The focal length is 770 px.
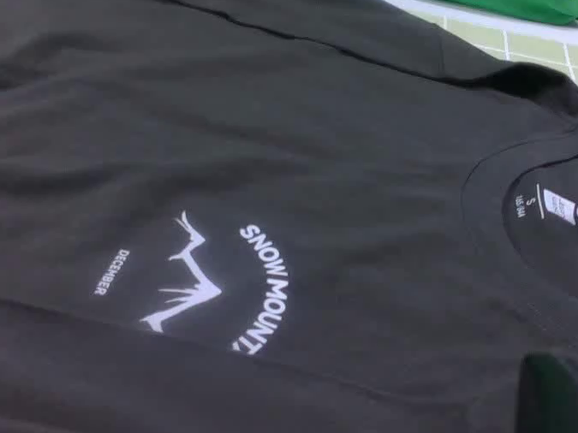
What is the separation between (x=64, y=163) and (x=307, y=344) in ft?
0.50

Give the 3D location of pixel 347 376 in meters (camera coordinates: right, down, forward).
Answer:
(0.023, 0.062, 0.302)

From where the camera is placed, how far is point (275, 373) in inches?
11.77

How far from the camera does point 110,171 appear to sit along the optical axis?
1.239ft

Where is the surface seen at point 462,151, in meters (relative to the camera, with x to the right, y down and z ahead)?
(0.101, -0.038, 0.445)

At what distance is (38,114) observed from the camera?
1.336 ft

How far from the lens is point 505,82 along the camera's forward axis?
51.5 centimetres

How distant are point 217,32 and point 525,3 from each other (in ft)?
0.87

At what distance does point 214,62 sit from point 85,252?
0.18 metres

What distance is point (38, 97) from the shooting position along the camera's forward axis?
0.42 m

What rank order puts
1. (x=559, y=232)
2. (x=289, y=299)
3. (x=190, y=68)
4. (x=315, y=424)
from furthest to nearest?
(x=190, y=68) > (x=559, y=232) > (x=289, y=299) > (x=315, y=424)

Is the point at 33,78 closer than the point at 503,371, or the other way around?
the point at 503,371

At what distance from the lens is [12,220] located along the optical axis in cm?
34.5

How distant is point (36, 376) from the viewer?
0.931ft

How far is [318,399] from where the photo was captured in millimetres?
291

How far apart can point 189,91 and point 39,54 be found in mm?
84

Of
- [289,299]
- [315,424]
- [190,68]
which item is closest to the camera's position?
[315,424]

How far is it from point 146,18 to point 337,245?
0.772 ft

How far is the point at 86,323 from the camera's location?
30.6cm

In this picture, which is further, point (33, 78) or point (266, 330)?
point (33, 78)

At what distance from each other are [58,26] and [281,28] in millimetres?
144

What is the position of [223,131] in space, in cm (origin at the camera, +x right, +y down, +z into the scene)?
(-3.5, -4.6, 42.3)

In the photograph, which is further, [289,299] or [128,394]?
[289,299]
